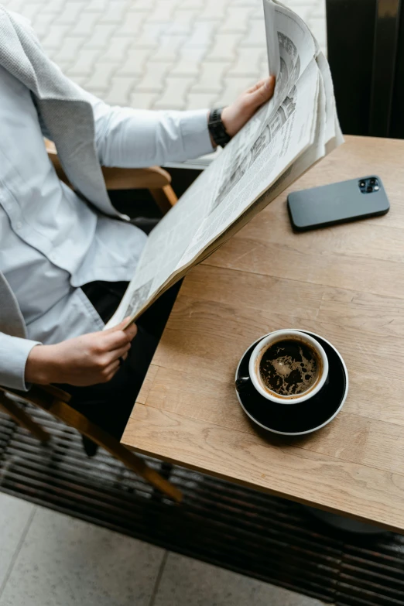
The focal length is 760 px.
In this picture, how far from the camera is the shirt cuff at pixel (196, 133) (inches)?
It's about 49.8 in away.

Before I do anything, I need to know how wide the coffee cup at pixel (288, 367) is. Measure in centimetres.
Roughly 9.7 cm.

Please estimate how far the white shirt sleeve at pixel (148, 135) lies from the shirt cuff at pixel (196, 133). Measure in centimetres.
That's roughly 8.5 cm.

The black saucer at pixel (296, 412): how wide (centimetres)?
Probably around 13.9 cm.

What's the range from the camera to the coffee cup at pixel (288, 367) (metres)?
It's roughly 1.000 m from the lens.

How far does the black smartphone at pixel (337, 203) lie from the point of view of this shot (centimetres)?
It's about 113.2 cm away.

